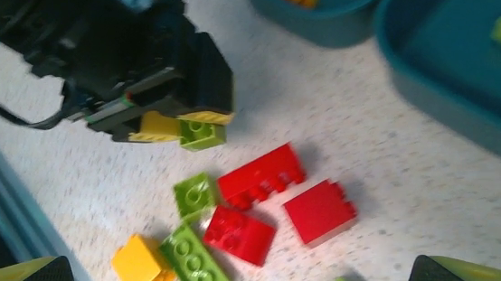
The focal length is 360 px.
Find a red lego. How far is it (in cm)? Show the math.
Position in the image: (321, 214)
Opposite edges: (294, 227), (344, 200)
Size in pixels = √((344 − 294)² + (227 − 200)²) = 57 px
True size ≈ 3.8 cm
Distance from the camera = focal length × true size / size in pixels = 360 × 3.8 / 57 = 24.0 cm
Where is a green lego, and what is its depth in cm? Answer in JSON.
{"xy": [203, 279], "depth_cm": 27.4}
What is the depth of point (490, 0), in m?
0.277
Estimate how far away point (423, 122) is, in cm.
26.6
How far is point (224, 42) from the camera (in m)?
0.362
